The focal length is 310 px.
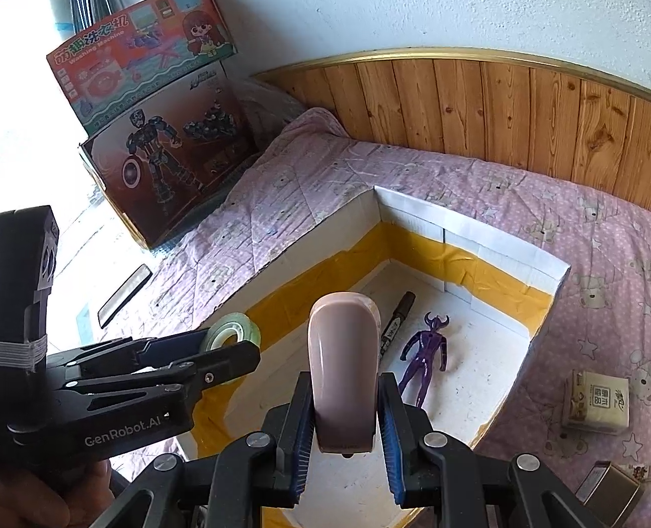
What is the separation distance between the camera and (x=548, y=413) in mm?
214

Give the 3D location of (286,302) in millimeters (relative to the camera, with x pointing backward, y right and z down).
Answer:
(-319, -41, 39)

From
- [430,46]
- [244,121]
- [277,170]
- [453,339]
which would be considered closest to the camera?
[453,339]

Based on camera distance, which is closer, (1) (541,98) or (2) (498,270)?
(2) (498,270)

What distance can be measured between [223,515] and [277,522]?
21.2 centimetres

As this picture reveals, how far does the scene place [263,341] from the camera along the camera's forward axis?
319 millimetres

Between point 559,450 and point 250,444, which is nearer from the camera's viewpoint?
point 250,444

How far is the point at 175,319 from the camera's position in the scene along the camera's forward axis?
469mm

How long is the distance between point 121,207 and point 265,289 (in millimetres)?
545

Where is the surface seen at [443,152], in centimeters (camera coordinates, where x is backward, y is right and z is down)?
(-60.9, 25.1, -24.8)

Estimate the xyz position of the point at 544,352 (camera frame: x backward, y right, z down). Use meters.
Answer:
(-0.259, 0.232, 0.088)

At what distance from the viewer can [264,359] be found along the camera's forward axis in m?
0.330

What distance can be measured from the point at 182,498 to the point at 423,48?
66.4 centimetres

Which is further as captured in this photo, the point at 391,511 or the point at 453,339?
the point at 453,339

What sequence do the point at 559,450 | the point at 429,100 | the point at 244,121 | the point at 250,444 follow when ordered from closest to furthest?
1. the point at 250,444
2. the point at 559,450
3. the point at 429,100
4. the point at 244,121

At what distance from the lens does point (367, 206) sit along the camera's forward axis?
0.343 metres

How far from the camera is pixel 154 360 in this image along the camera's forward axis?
175 millimetres

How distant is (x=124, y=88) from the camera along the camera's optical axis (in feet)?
1.791

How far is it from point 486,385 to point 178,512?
0.959 feet

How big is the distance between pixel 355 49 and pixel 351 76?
0.067 m

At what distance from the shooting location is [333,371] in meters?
0.095

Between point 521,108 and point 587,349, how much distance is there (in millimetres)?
421

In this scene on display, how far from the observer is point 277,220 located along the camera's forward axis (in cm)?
57.3
